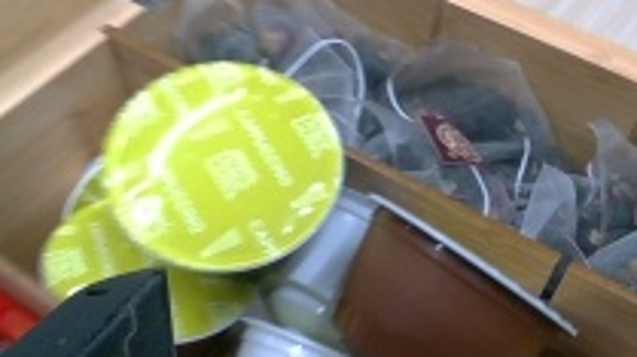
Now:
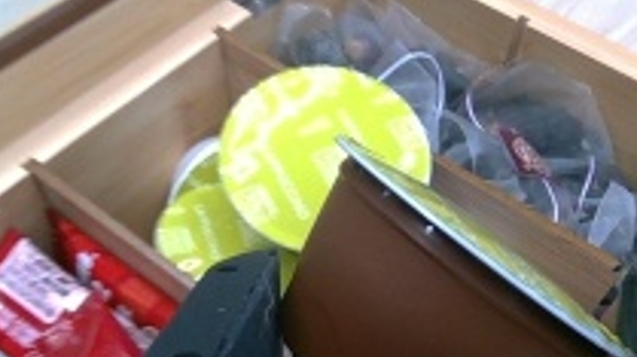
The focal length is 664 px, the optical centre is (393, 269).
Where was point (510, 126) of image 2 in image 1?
[435, 111]
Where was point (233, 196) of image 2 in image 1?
[117, 212]
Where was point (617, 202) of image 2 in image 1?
[552, 186]
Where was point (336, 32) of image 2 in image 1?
[249, 23]
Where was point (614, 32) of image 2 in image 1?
[556, 7]
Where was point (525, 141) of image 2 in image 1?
[452, 127]
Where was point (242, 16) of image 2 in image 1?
[134, 13]
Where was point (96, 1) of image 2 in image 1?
out of view
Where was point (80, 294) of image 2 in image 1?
out of view
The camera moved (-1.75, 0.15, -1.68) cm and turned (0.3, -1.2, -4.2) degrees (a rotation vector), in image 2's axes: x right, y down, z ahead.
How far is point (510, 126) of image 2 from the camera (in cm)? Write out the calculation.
Same point in image 1: (435, 111)
Lens distortion: small
Corrected for the turn = (435, 111) rotated by (-0.3, 1.2, 4.2) degrees = (460, 118)
Parallax in x = 460 − 510 = -50 px
Pixels from centre = 460 − 393 = 67 px
Depth = (focal length × move right − pixels from centre × move ahead) ÷ parallax = (664 × (-1.75) − 67 × (-1.68)) ÷ (-50) = (-1162 − (-112.56)) ÷ (-50) = -1049.44 ÷ (-50) = 21.0 cm
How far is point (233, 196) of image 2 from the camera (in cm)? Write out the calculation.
Same point in image 1: (117, 212)
Lens distortion: small
Corrected for the turn = (117, 212) rotated by (-0.3, 1.2, 4.2) degrees = (138, 197)
Parallax in x = 138 − 233 = -95 px
Pixels from centre = 138 − 393 = -255 px
Depth = (focal length × move right − pixels from centre × move ahead) ÷ parallax = (664 × (-1.75) − (-255) × (-1.68)) ÷ (-95) = (-1162 − 428.4) ÷ (-95) = -1590.4 ÷ (-95) = 16.7 cm
